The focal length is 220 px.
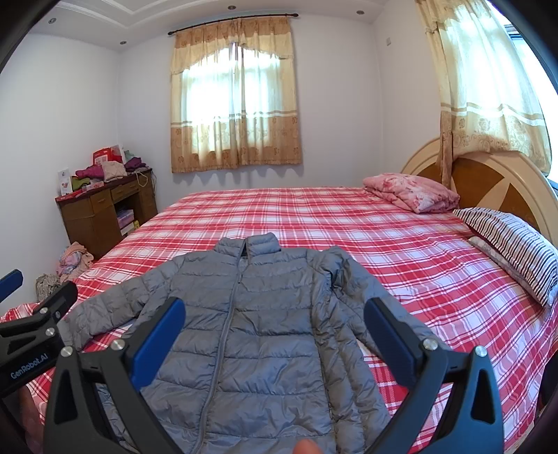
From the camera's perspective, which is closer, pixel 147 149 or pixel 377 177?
pixel 377 177

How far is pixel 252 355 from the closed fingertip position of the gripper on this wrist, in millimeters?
228

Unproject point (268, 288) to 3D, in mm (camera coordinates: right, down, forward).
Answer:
(-8, 109, 447)

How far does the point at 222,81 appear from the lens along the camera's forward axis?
1750 millimetres

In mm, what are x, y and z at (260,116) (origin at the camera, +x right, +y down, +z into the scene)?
(-115, -1229, 1915)

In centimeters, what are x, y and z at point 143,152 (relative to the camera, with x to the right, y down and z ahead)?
(-155.9, -103.6, 208.9)

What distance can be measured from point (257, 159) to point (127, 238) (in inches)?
62.84

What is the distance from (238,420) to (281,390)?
3.04 inches

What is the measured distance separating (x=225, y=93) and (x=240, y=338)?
2264mm

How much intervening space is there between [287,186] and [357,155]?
0.852 meters

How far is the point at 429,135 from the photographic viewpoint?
1137 mm

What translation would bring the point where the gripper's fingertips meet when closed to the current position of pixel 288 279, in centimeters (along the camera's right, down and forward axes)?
(3.5, 5.5, 34.0)

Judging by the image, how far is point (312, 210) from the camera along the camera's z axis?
3.325 feet

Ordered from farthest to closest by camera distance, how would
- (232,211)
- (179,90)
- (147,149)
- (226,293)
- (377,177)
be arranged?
(147,149) → (179,90) → (377,177) → (232,211) → (226,293)

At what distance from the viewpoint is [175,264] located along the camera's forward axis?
559 mm

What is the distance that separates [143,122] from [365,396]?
9.475 feet

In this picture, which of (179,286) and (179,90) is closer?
(179,286)

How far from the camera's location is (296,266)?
512mm

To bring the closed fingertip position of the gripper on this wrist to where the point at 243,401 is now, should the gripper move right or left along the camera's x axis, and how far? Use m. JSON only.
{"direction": "left", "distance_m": 0.040}

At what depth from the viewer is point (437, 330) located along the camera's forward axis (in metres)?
0.302

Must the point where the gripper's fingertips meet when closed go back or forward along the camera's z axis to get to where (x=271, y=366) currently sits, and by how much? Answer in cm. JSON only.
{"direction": "forward", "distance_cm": 15.1}

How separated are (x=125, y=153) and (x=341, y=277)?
262.9cm

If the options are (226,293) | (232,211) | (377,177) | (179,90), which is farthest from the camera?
(179,90)

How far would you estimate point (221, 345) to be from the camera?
0.315 meters

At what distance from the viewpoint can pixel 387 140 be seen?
1.825 metres

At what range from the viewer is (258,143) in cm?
202.6

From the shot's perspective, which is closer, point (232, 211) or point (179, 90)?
point (232, 211)
